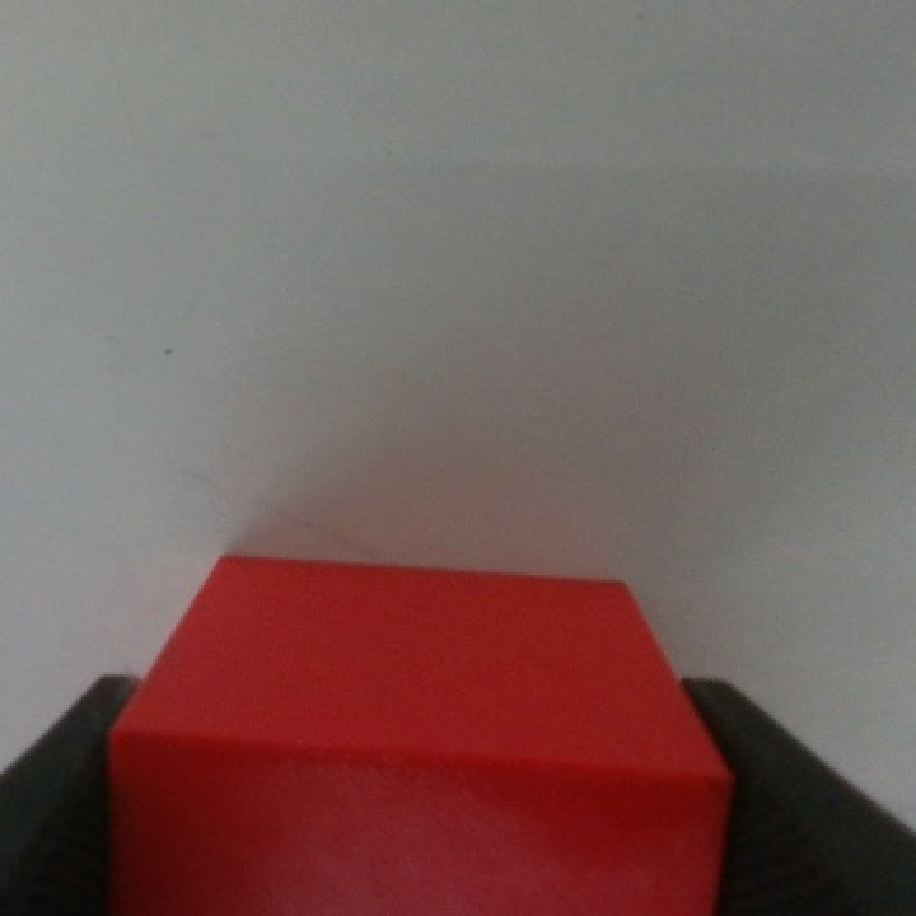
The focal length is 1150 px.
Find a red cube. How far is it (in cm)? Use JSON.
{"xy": [416, 746], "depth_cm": 9.7}
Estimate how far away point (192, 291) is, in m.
0.137
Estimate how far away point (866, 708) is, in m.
0.144
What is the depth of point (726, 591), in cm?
14.2
